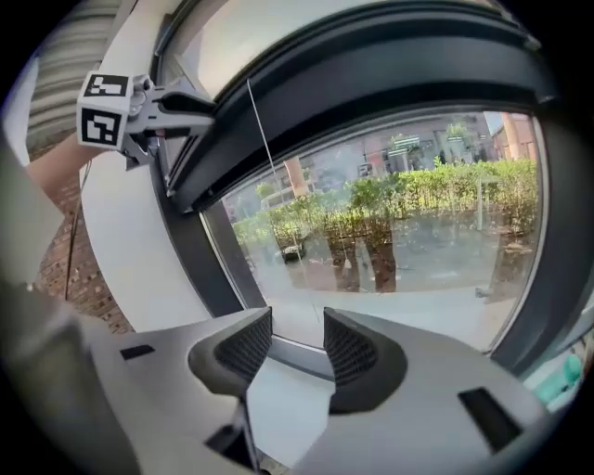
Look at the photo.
Measure the straight-line distance from pixel (196, 222) to pixel (230, 134). Measure in centimetres.
Answer: 38.5 cm
Is the separation between pixel (196, 314) and the camera under 90 cm? Reply YES or NO.
Answer: YES
How far is pixel (337, 118) to pixel (250, 130) in centimetres?
Answer: 11.4 cm
Using depth, how far is pixel (196, 314) from pixel (211, 166) in centimetres?
Answer: 50.9 cm
Could you estimate how far pixel (337, 118) is from the camera in centimetres?
Answer: 13.8 cm
How much distance separates the camera from pixel (230, 134) in centimetres?
Answer: 16.9 cm
So how far away from us is pixel (250, 130) in this picture in centimetres?
Answer: 15.4 cm
Judging by depth only, is pixel (196, 222) nearer to the viewer than pixel (211, 166)? Reply YES or NO.
Answer: NO
